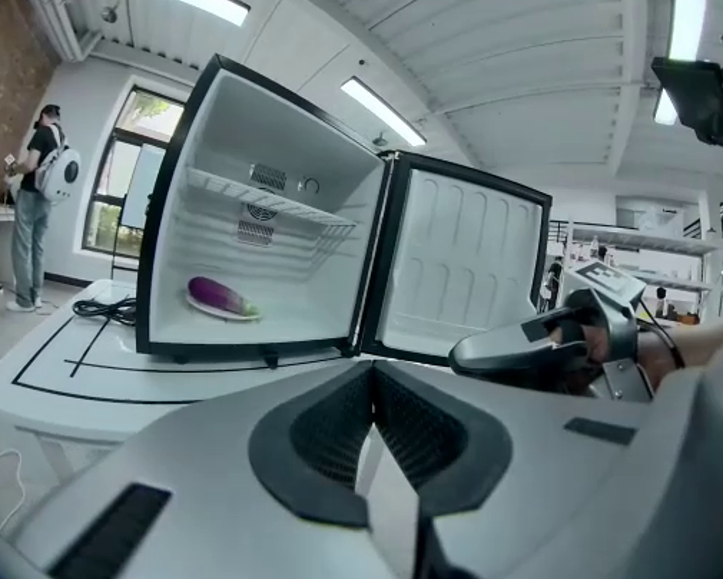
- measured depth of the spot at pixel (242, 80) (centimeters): 22.2
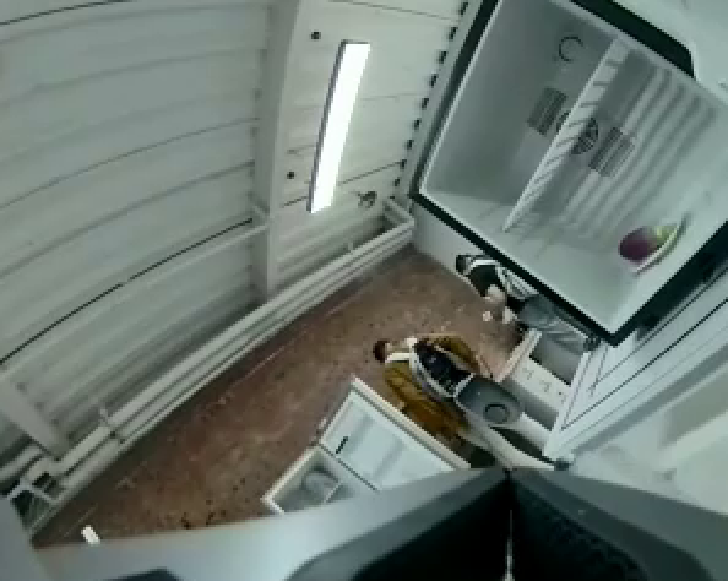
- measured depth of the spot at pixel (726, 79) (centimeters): 20.4
